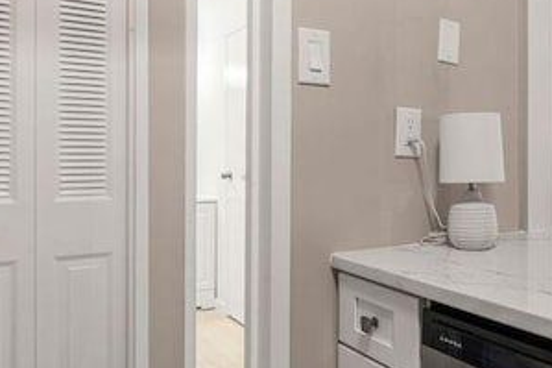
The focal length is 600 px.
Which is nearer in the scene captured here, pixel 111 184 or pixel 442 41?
pixel 442 41

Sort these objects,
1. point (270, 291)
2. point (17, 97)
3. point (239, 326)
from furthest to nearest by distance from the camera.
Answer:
1. point (239, 326)
2. point (17, 97)
3. point (270, 291)

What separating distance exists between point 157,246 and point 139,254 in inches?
2.9

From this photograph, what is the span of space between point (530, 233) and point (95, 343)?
161 centimetres

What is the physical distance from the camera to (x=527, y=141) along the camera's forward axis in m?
1.60

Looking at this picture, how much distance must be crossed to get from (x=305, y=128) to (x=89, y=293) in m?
1.33

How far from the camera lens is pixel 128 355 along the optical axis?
2393 mm

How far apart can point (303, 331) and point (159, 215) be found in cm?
116

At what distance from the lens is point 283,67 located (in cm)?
131

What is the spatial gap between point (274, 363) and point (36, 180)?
129cm

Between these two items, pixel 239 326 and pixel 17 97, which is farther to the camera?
pixel 239 326

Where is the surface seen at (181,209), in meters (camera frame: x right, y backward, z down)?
(-0.35, -2.43, 0.10)

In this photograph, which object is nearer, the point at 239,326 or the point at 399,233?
the point at 399,233

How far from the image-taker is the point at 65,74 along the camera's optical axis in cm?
228

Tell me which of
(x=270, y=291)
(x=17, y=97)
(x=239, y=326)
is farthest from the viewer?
(x=239, y=326)

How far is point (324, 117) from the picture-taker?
53.7 inches

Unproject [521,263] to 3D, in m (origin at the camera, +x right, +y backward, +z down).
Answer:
(0.52, -1.19, 0.17)

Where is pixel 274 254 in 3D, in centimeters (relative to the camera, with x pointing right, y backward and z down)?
(0, -131, 15)

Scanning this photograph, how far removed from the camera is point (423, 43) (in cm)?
148

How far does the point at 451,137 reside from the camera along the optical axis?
4.48 ft

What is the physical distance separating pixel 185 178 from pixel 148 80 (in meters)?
0.39

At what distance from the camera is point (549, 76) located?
1.61 metres

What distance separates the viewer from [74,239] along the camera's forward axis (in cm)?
231
